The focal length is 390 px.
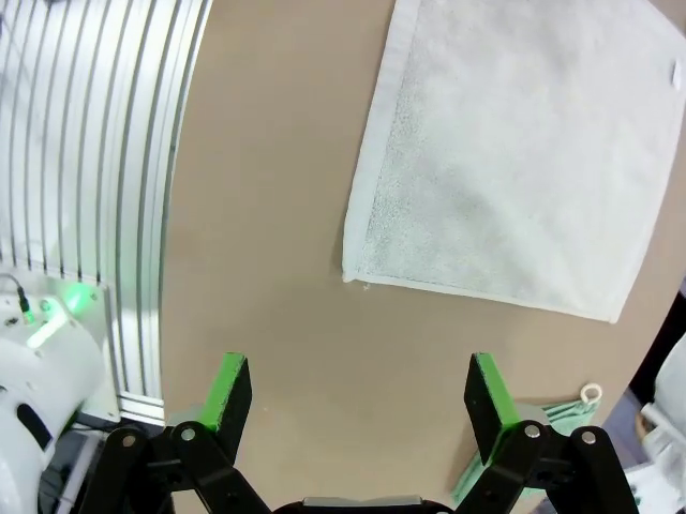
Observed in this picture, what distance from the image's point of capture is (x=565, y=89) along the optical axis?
26.8 cm

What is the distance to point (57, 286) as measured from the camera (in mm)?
412

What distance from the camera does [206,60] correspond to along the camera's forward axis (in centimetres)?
23.5

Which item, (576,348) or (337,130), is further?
(576,348)

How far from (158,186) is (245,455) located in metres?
0.315

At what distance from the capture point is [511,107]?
0.272m

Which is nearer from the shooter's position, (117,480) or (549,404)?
(117,480)

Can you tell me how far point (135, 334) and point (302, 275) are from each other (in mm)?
306

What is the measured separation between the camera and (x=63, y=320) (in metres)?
0.410

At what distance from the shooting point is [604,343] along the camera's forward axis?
0.389 m

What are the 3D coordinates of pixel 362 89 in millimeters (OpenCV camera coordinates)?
(13, -126, 257)

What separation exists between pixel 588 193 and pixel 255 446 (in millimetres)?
419

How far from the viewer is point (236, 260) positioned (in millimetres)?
297

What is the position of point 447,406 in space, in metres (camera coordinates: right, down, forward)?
(0.109, 0.149, 0.387)

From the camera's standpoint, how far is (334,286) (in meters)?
0.316

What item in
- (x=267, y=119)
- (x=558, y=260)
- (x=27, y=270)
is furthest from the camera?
(x=27, y=270)

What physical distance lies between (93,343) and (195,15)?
424 millimetres
